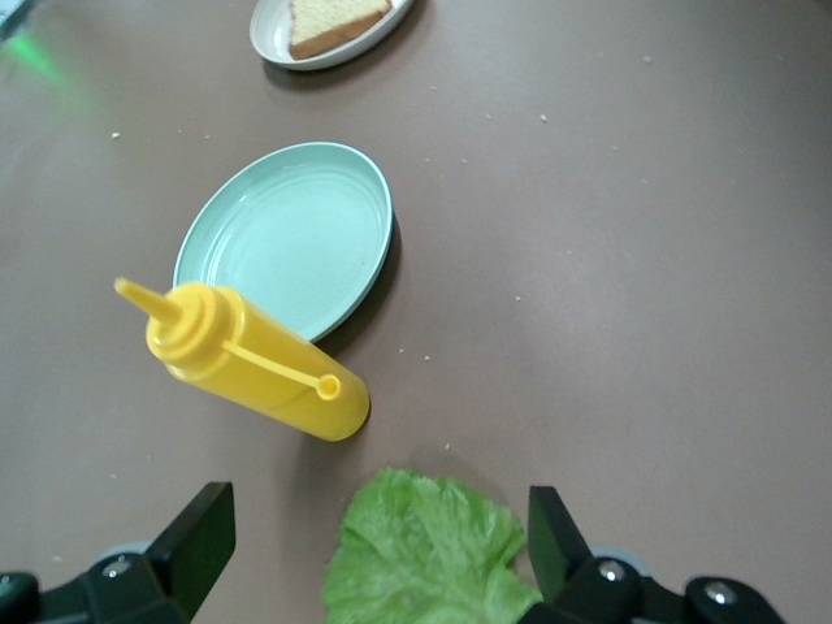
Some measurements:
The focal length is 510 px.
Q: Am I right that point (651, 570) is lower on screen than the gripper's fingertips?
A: yes
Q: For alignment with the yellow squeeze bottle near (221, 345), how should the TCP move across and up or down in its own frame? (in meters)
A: left: 0.074 meters, up: 0.040 meters
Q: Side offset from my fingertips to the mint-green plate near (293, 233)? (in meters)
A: left: 0.093 meters
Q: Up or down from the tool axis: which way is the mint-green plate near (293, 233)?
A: up
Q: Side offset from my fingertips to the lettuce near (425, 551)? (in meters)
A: right: 0.015 meters
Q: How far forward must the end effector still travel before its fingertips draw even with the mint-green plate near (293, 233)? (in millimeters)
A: 274 millimeters
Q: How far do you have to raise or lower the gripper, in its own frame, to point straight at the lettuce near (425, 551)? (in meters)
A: down: 0.085 meters
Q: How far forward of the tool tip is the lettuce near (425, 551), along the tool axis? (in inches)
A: 4.1 inches
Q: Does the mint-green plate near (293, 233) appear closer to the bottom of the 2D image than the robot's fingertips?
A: no
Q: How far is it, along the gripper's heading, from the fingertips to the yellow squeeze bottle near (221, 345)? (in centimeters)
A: 5.9 centimeters
